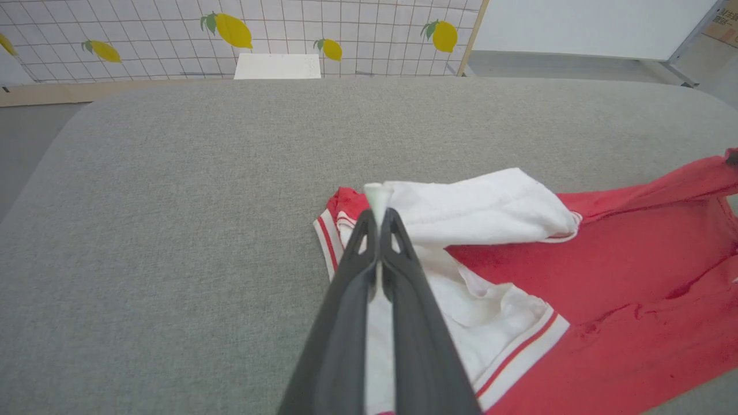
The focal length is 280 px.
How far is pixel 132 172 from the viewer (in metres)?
0.246

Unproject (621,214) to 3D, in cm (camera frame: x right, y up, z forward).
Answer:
(23.2, -1.5, 24.8)

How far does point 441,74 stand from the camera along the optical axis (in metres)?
0.860

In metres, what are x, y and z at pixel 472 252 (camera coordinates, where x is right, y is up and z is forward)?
(0.078, -0.040, 0.206)

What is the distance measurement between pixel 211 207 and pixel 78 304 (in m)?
0.105

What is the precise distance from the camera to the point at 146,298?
18.5 cm

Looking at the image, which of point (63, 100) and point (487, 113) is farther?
point (63, 100)

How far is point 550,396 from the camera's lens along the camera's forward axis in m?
0.158

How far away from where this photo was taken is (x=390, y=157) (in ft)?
0.886

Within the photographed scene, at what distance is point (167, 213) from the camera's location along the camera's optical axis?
0.222 m

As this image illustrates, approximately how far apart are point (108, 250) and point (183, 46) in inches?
27.20

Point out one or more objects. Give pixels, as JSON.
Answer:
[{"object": "white sleeve", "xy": [479, 208]}]

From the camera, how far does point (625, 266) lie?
21.7 centimetres

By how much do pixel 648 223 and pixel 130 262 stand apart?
42.7 centimetres

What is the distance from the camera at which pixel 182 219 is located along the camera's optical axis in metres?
0.219

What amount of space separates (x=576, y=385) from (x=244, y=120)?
34.2 cm

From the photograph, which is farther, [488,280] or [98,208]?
[98,208]

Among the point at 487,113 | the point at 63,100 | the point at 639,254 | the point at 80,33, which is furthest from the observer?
the point at 63,100
